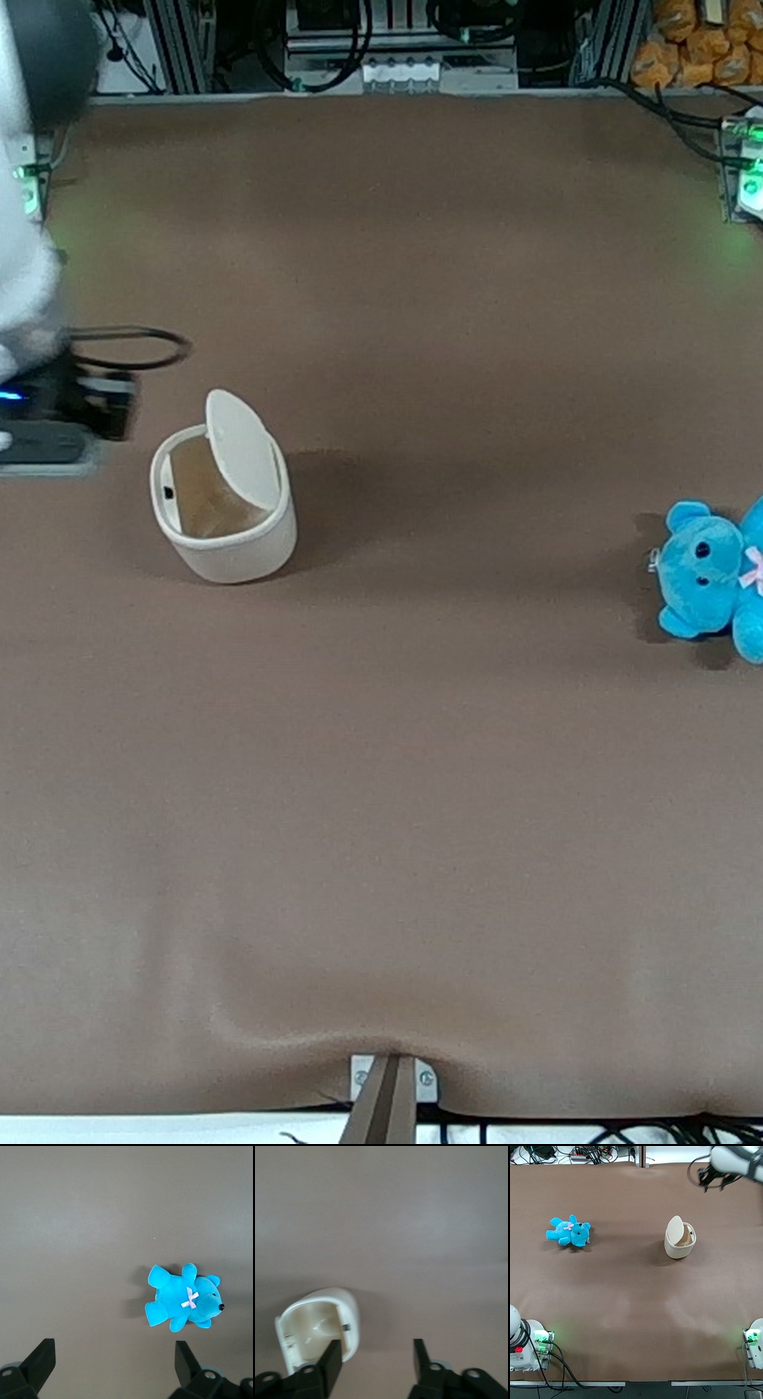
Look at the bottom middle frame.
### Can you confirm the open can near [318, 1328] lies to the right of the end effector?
no

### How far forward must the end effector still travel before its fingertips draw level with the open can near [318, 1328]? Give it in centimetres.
24.3 cm

